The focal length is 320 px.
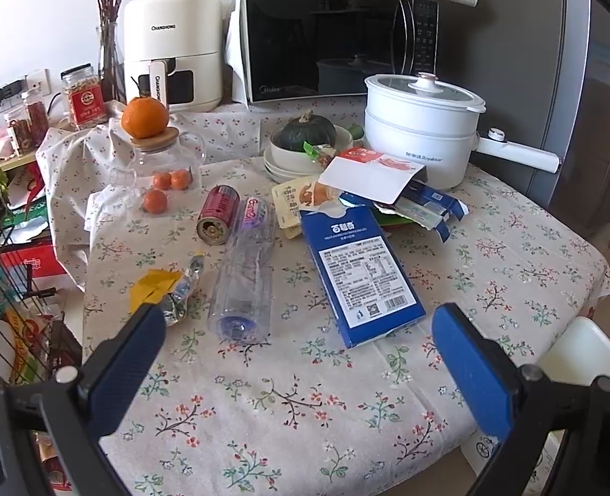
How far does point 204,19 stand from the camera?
0.515 m

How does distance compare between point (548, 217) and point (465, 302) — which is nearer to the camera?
point (465, 302)

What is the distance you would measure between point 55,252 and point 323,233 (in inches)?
27.62

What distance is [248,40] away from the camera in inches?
19.21

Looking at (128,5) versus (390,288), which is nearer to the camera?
(390,288)

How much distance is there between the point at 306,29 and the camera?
1.661 feet

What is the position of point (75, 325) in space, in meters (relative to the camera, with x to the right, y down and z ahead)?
(-0.604, 0.225, 0.663)

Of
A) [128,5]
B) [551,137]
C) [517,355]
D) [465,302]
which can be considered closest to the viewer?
[517,355]

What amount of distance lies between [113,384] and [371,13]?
0.708m

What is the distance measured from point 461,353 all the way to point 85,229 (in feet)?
2.468

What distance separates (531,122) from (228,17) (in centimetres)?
75.5

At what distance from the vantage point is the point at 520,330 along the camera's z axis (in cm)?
30.9

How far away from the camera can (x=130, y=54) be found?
0.517 meters

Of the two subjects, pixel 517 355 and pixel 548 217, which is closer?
pixel 517 355

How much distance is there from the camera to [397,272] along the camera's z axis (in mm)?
340

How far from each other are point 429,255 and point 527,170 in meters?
0.464

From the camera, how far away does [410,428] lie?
0.242 m

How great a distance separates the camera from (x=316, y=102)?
2.119 feet

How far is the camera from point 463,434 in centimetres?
24.8

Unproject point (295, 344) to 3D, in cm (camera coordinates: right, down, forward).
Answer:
(-0.9, 10.1, 31.9)

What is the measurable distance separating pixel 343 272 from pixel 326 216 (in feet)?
0.249

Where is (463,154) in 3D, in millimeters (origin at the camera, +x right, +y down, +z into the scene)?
(287, -163, 502)

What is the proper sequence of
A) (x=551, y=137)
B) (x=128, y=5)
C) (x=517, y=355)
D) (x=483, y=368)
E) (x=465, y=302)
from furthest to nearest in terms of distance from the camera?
(x=551, y=137), (x=128, y=5), (x=465, y=302), (x=517, y=355), (x=483, y=368)
